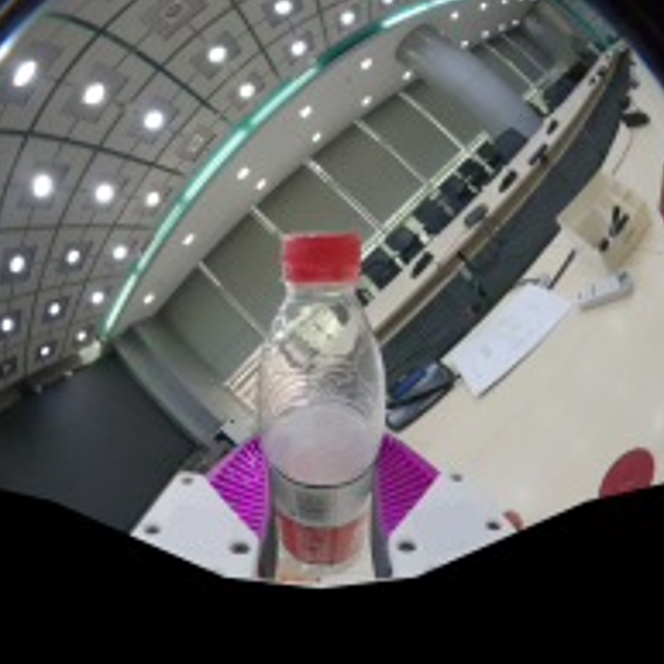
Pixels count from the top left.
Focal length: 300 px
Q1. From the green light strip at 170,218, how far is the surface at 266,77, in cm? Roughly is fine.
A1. around 207 cm

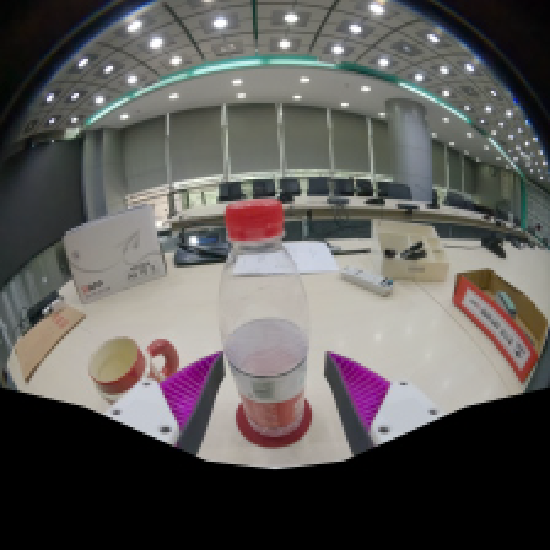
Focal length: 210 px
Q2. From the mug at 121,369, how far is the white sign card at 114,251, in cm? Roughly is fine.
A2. around 45 cm

